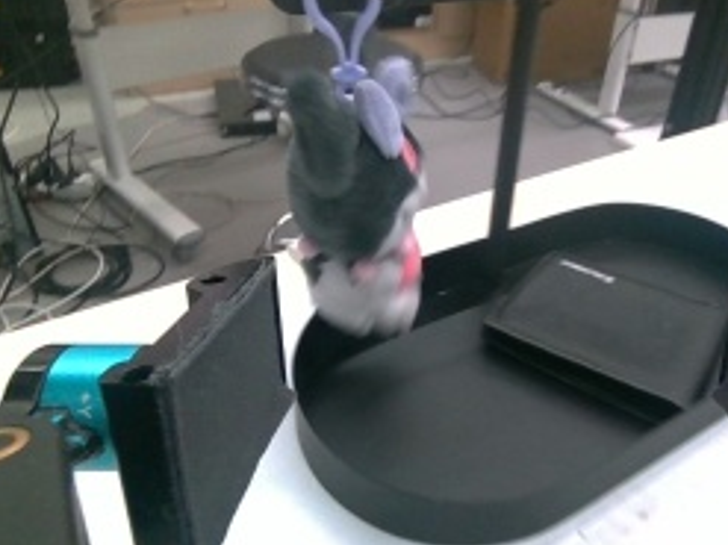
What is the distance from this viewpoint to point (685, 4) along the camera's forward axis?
2107 millimetres

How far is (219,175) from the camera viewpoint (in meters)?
1.901

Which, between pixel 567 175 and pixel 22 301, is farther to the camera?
pixel 22 301

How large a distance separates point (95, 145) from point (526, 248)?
1755 mm

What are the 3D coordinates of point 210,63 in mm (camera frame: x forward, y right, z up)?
(1788, -399, 557)

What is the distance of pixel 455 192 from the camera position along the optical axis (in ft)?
5.963

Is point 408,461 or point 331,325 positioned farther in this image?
point 331,325

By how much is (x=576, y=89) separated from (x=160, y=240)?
5.901ft

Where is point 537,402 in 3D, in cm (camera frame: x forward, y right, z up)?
(30.4, 8.6, -6.4)

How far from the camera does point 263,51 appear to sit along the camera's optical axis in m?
1.172

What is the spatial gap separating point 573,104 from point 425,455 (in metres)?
2.379

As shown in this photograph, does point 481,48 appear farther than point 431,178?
Yes

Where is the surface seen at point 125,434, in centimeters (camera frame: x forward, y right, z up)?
(7.2, -2.5, -1.8)

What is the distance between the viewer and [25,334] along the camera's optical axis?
0.382 m

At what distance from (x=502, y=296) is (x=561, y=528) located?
151 mm

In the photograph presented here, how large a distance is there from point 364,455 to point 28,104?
232.7 centimetres

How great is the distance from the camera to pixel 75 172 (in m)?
1.855

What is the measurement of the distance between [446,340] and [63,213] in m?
1.600

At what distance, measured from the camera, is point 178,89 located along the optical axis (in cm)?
243.0

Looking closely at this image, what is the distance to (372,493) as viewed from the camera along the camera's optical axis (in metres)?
0.240

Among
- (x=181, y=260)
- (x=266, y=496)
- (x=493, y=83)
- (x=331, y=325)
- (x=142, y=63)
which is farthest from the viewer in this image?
(x=493, y=83)

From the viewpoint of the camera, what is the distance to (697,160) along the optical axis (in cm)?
53.8

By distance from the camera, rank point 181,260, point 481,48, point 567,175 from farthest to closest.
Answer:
point 481,48
point 181,260
point 567,175
